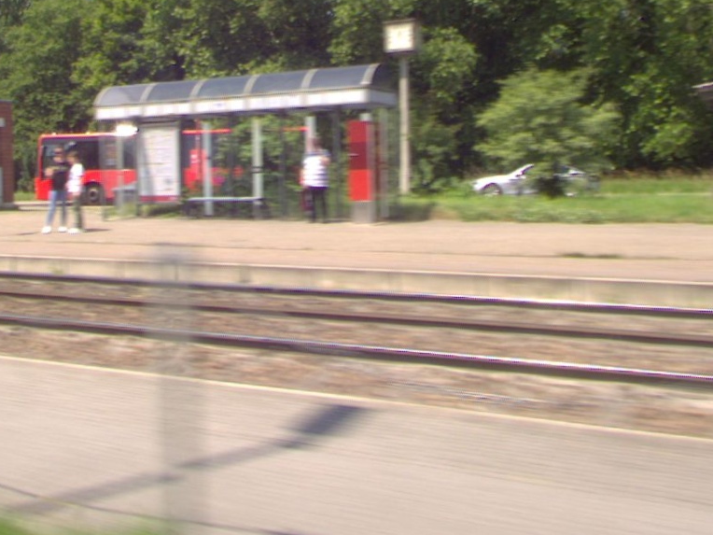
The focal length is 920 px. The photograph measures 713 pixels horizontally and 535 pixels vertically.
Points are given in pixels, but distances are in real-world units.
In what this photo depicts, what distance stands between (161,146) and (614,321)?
14.3 metres

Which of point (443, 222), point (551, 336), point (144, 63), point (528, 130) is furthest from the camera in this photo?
point (144, 63)

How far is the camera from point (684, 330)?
8.83 metres

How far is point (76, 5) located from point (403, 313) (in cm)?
4733

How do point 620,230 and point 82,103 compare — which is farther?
point 82,103

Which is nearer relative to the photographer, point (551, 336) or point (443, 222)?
point (551, 336)

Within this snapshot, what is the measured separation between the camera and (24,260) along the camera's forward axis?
1305 cm

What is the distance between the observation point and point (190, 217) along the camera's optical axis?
67.8 ft

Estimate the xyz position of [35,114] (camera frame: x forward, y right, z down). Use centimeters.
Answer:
(5259, -1924, -877)

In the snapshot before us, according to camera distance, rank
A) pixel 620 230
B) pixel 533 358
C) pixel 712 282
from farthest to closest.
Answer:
pixel 620 230, pixel 712 282, pixel 533 358

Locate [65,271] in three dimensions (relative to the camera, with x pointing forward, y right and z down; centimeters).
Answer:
(1276, -417, 6)

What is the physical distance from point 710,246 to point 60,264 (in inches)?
366

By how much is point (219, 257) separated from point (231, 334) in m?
4.42

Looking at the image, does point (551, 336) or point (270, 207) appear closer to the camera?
point (551, 336)

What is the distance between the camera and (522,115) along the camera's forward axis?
2359cm

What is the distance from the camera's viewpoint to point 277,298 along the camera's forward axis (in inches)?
421

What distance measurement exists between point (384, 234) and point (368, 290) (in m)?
5.47

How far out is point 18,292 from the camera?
408 inches

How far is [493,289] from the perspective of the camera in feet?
34.2

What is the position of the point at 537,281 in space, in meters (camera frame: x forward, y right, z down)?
(10.23, 1.87, 0.12)

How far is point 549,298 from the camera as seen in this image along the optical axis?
401 inches

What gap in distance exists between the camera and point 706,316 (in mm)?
9087

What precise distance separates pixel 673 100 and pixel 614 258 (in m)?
34.5
